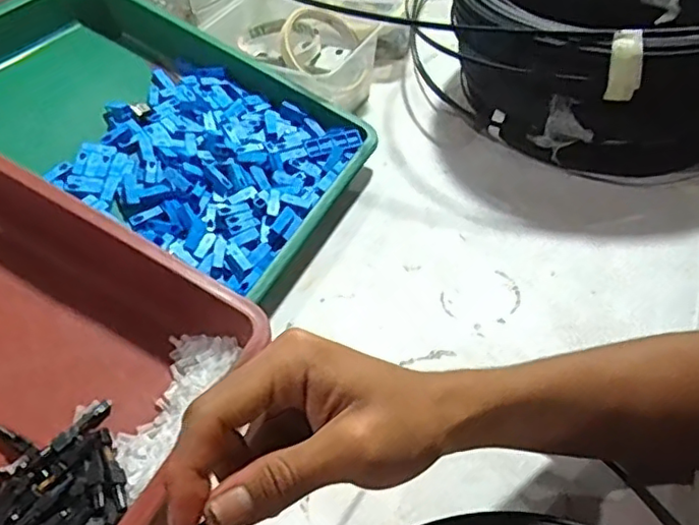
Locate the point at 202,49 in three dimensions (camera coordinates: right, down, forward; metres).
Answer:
(-0.130, -0.191, 0.593)

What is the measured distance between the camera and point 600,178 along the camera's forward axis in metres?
0.52

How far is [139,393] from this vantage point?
42.5 centimetres

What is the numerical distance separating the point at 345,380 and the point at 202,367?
0.20 m

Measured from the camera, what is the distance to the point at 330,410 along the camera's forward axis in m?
0.25

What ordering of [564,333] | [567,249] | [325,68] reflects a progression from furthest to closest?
[325,68] → [567,249] → [564,333]

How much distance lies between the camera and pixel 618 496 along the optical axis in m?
0.34

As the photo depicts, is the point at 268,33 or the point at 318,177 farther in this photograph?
the point at 268,33

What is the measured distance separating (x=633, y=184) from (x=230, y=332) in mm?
350

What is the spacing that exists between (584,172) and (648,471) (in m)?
0.27

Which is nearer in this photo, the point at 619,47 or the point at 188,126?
the point at 619,47

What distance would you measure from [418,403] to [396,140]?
1.274 feet

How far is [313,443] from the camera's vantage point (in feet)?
0.79

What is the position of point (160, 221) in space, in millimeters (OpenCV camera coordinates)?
(-142, -30, 495)

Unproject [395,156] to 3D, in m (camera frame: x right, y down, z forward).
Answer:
(0.044, -0.100, 0.593)

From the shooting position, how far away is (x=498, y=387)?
286mm

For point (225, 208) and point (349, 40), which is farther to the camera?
point (349, 40)

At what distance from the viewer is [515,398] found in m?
0.28

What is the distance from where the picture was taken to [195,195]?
1.661 feet

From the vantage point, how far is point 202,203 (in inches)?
19.86

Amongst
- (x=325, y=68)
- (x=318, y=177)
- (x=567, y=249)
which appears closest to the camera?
(x=567, y=249)

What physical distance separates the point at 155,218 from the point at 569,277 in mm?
318

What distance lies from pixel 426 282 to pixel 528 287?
0.08 metres
